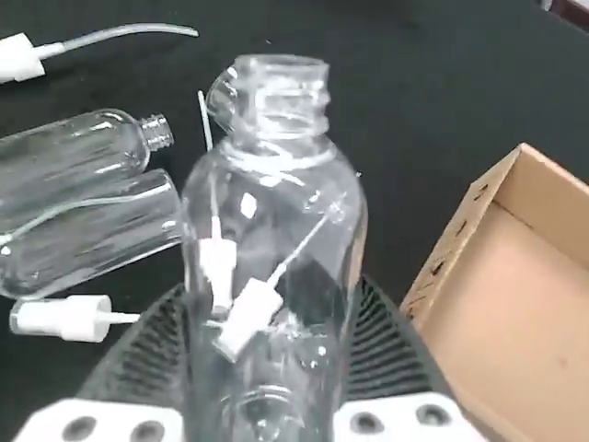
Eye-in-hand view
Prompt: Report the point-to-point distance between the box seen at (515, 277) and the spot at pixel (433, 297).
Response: 95 mm.

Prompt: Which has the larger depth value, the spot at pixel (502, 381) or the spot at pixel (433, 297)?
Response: The spot at pixel (502, 381).

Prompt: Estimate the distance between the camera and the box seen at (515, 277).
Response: 267 mm.

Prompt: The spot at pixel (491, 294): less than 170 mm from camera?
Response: No.

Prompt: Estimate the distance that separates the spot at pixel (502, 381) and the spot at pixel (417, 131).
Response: 169 mm.

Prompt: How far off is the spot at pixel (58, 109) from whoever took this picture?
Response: 261 mm.

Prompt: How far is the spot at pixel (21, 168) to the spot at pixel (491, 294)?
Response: 290 mm.

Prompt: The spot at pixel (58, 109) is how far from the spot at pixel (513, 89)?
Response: 326 mm.

